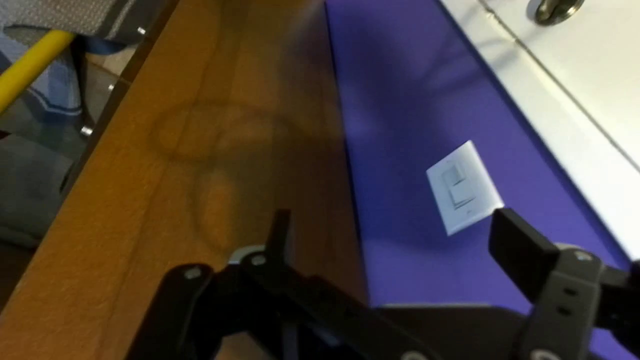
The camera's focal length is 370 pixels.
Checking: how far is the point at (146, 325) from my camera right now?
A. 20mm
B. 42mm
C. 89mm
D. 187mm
C. 89mm
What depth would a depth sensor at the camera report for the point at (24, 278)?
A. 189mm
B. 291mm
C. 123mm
B. 291mm
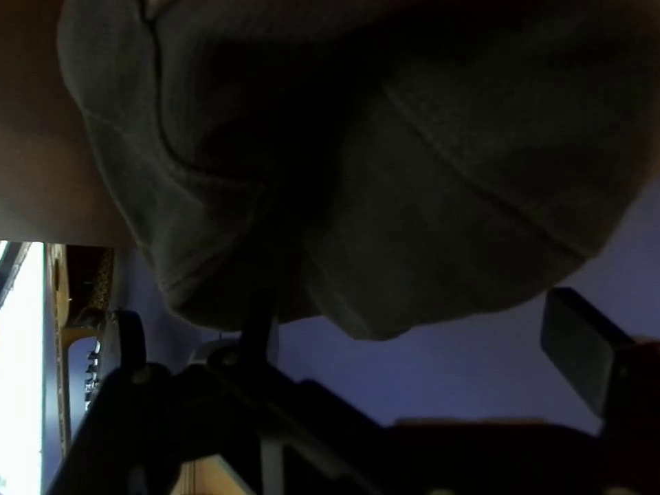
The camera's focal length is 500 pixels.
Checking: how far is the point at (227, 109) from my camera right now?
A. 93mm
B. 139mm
A. 93mm
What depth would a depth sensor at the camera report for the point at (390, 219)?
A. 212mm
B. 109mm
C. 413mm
B. 109mm
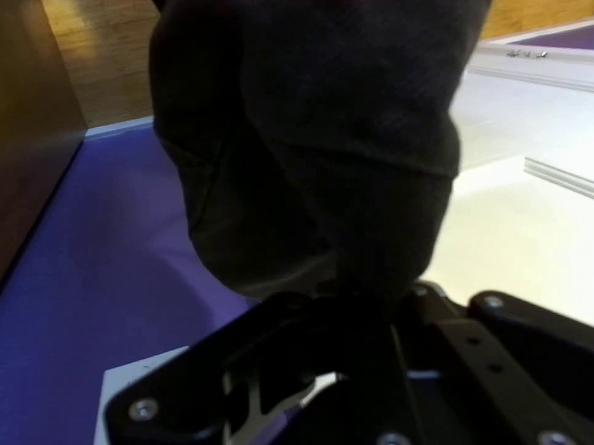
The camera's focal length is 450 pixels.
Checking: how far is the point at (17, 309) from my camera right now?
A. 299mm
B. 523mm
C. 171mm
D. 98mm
B. 523mm
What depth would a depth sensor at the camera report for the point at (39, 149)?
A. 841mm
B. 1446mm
A. 841mm
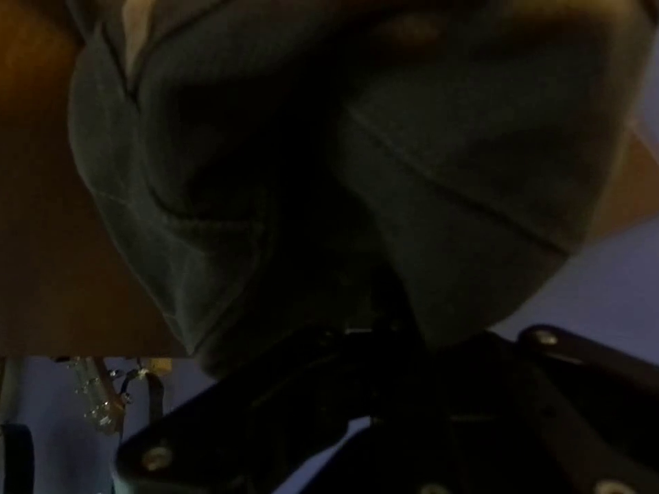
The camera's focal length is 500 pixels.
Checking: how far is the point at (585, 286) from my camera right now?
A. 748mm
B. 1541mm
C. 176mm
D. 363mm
D. 363mm
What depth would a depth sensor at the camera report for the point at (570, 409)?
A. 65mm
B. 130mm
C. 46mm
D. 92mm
D. 92mm
